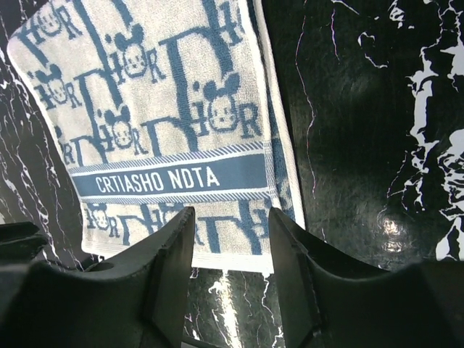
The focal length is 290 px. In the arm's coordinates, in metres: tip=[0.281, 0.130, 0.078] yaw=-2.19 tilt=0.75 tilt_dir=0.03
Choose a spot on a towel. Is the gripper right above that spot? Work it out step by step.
Towel: at (155, 93)
Going straight down, the gripper lands at: (275, 182)
Gap right in the picture ≈ -0.100 m
Gap up in the picture ≈ 0.061 m
Picture right, in the arm's axes = (cos(yaw), sin(yaw)) = (cos(-2.19), sin(-2.19)) = (-0.580, -0.814)
Picture up, in the arm's axes = (-sin(yaw), cos(yaw)) = (0.814, -0.580)
Move = gap right × picture right + gap up × picture up = -0.100 × (-0.580, -0.814) + 0.061 × (0.814, -0.580) = (0.108, 0.046) m
Target = tip + move = (0.281, 0.130) + (0.108, 0.046) = (0.389, 0.176) m
Length of the move = √(0.108² + 0.046²) = 0.117 m
Lined up (within 0.02 m)? 0.117 ≥ 0.02, so no
